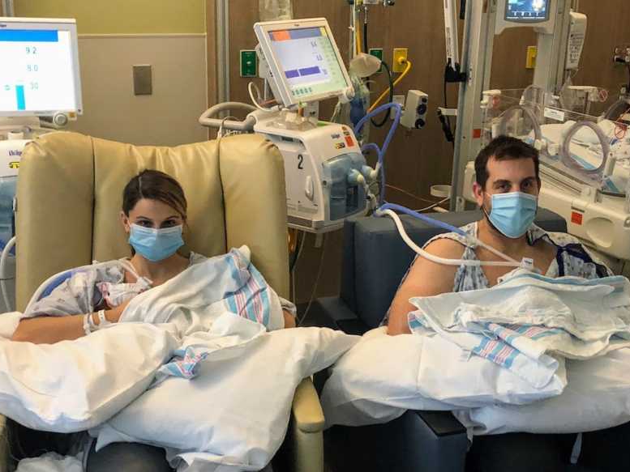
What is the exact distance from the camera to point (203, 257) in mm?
1919

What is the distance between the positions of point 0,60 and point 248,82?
3.60ft

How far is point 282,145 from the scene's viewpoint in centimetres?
245

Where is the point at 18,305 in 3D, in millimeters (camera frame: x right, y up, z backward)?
(-762, -179, -1844)

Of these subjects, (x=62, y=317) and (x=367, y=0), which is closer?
(x=62, y=317)

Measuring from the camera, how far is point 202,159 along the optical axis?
2.04 metres

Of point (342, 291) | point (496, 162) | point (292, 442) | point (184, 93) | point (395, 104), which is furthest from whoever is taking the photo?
point (184, 93)

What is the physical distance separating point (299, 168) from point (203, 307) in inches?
30.4

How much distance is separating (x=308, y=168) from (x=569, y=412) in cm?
119

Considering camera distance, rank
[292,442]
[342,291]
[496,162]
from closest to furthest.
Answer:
[292,442]
[496,162]
[342,291]

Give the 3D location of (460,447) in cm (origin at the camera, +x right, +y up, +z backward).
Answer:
(30, -43, -146)

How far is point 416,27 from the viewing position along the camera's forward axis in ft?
11.0

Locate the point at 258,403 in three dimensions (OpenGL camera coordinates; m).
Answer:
(-0.12, -0.34, -1.45)

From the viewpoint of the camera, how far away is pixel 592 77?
392 centimetres

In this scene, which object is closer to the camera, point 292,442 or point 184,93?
point 292,442

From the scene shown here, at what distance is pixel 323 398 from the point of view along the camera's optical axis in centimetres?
172

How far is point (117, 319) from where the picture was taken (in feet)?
5.56

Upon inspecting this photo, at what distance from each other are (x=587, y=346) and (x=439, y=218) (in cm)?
66

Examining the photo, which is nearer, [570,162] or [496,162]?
[496,162]

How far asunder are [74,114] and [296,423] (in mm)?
1430

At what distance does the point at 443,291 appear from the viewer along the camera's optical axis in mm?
1838

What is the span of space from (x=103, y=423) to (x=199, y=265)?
51 cm

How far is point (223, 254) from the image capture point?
1.97m
